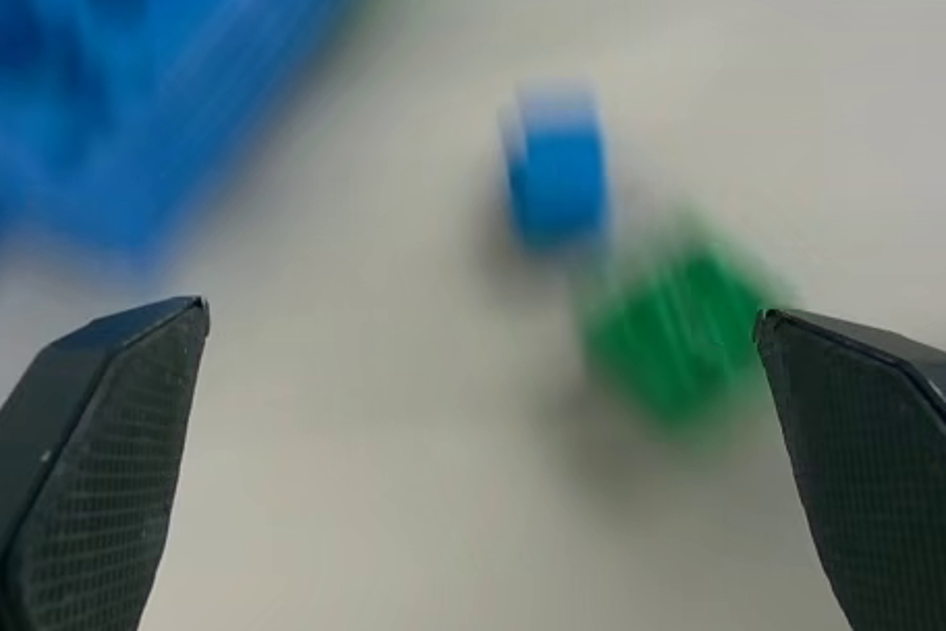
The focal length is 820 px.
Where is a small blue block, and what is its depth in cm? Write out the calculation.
Position in the image: (557, 152)
Endpoints: (510, 174), (605, 165)
Size in pixels = sqrt((605 - 510)^2 + (174 - 165)^2) = 95 px
True size ≈ 2.2 cm
Depth = focal length * true size / size in pixels = 820 * 2.2 / 95 = 19.0 cm
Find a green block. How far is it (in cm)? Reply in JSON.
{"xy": [666, 322], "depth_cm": 16.5}
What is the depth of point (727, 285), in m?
0.167
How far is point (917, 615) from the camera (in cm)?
7.0
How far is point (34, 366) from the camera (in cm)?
7.3
